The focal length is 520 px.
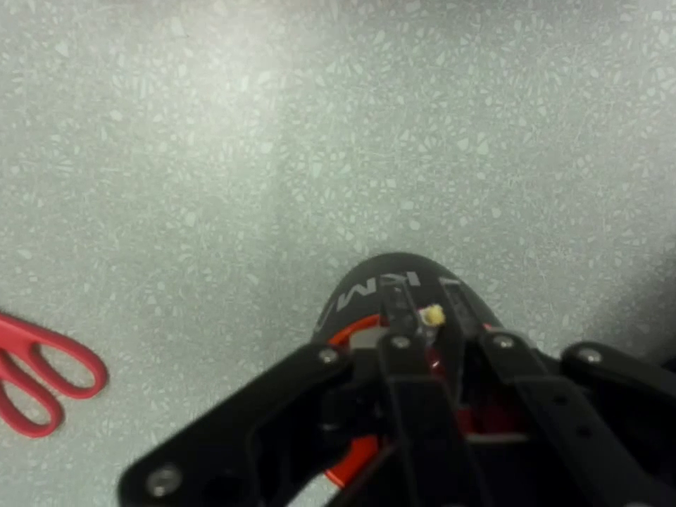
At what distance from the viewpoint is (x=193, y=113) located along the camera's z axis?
24.3 centimetres

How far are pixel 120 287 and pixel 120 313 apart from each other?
16 millimetres

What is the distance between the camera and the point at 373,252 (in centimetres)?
26.2

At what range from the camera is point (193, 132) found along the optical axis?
24.6cm

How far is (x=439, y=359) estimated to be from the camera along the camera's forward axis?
16.2 cm

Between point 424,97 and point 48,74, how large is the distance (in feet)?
0.58

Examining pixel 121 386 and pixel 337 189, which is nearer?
pixel 337 189

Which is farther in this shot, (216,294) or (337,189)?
(216,294)

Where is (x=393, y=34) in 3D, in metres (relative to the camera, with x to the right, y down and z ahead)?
(0.025, -0.097, 0.229)

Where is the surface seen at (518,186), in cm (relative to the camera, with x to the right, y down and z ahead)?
(8.6, -3.2, 24.9)

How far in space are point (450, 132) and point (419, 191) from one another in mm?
31

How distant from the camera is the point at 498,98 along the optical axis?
0.24 m

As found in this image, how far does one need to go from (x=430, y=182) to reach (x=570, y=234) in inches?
2.91

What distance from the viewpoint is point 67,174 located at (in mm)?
255

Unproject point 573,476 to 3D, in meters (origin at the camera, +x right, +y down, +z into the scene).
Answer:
(0.035, 0.033, 0.078)

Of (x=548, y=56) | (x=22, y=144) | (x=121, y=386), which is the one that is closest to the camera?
(x=548, y=56)

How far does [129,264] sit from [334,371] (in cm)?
19.0

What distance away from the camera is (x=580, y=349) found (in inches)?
4.86

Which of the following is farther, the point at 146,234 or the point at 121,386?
the point at 121,386

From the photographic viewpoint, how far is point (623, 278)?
0.861 ft

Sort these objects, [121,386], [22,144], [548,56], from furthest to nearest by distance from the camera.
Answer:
[121,386]
[22,144]
[548,56]

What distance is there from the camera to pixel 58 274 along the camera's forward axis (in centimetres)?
27.3

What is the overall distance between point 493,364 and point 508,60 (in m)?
0.16
